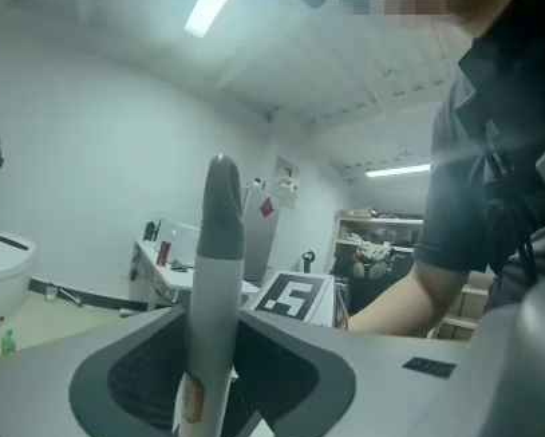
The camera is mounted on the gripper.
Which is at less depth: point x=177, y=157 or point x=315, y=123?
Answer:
point x=177, y=157
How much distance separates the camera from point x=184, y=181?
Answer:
1.88 metres
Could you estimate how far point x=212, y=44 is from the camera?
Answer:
1.61 metres
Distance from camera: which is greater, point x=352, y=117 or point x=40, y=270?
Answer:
point x=352, y=117
